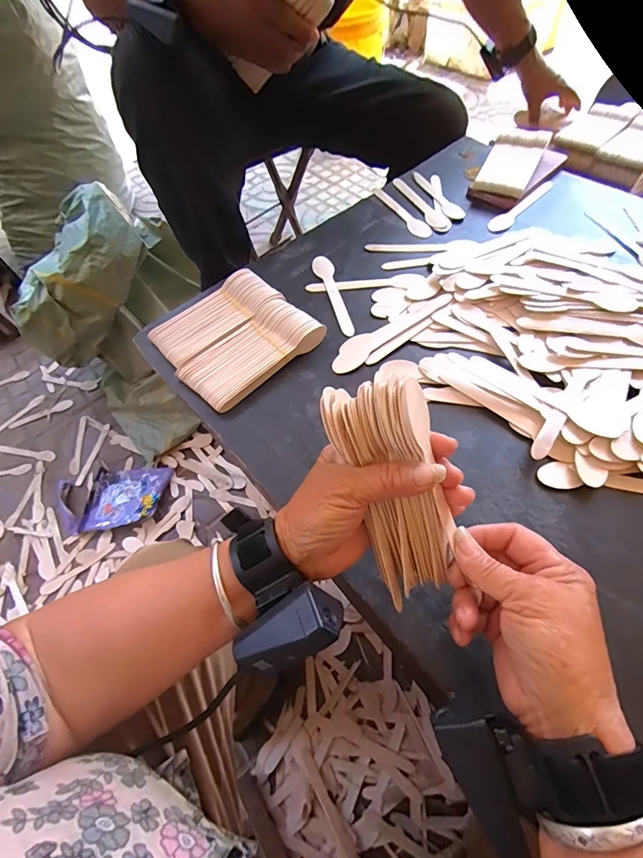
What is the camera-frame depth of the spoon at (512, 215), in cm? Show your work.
Opposite edges: (488, 231), (553, 185)
Real span across the view ≈ 12.1 cm
Span in the image = √((553 - 488)² + (231 - 185)²) = 80 px
Focal length ≈ 410 px
Distance = focal length × real span / span in the image = 410 × 12.1 / 80 = 62.0 cm
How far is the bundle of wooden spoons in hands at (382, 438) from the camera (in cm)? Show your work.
Opposite edges: (363, 383), (440, 585)
Real span across the view ≈ 15.0 cm
Span in the image = √((440 - 363)² + (585 - 383)²) = 216 px
Distance = focal length × real span / span in the image = 410 × 15.0 / 216 = 28.5 cm
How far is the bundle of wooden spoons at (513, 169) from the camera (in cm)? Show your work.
Opposite edges: (525, 131), (489, 203)
Real span across the view ≈ 12.9 cm
Span in the image = √((525 - 489)² + (203 - 131)²) = 80 px
Distance = focal length × real span / span in the image = 410 × 12.9 / 80 = 66.1 cm
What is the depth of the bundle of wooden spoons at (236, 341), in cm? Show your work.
Opposite edges: (177, 377), (285, 298)
Real span across the view ≈ 16.4 cm
Span in the image = √((285 - 177)² + (377 - 298)²) = 134 px
Distance = focal length × real span / span in the image = 410 × 16.4 / 134 = 50.2 cm
